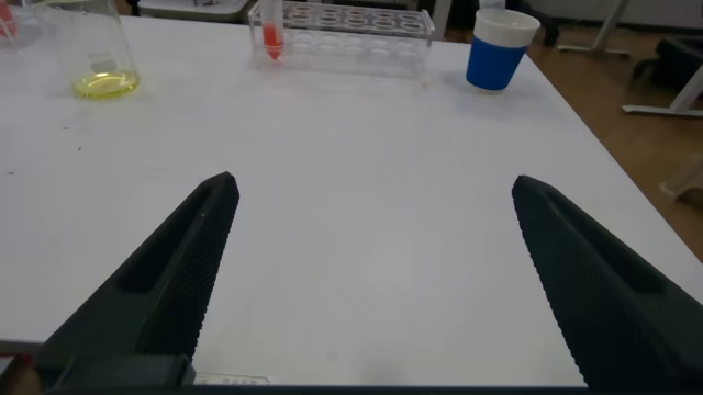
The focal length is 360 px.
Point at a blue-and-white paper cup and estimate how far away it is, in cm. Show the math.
Pixel: (506, 27)
Edge pixels: (472, 45), (523, 54)
Apparent span = sqrt((523 - 472)**2 + (54 - 45)**2) = 52 px
Real span ~ 6.3 cm
Distance from the camera = focal length * real span / apparent span = 360 * 6.3 / 52 = 43.6 cm
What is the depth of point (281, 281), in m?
0.259
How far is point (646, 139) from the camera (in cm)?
182.0
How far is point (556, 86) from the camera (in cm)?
222.5
